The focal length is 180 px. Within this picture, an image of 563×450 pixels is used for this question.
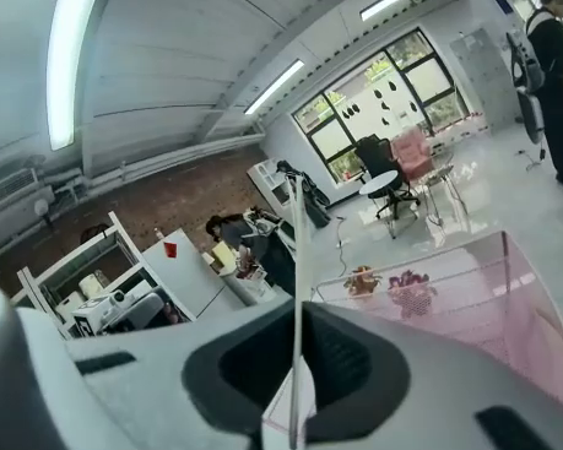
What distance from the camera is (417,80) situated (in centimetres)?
257.7

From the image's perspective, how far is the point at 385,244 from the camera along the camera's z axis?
1914 mm

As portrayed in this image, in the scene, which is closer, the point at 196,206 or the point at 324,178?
the point at 196,206

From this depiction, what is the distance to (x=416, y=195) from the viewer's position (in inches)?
87.83

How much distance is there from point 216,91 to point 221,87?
9.5 cm

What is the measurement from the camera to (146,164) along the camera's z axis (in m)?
2.287

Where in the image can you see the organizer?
(510, 303)

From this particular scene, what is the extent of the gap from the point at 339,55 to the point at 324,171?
2.597m

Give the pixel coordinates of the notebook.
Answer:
(294,243)

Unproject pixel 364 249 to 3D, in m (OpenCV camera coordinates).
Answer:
(0.992, 0.306, 2.082)

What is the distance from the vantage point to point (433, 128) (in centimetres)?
289.0

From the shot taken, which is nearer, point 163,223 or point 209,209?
point 163,223

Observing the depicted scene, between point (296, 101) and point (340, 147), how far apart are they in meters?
1.510

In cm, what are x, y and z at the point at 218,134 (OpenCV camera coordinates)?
(-130.3, -181.6, 348.3)

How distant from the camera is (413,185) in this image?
240.6 centimetres

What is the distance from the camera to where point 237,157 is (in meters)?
4.116

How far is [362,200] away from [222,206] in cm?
263.7

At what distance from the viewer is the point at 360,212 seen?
293.0 centimetres

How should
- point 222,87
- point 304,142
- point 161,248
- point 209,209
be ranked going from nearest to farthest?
point 161,248, point 222,87, point 209,209, point 304,142
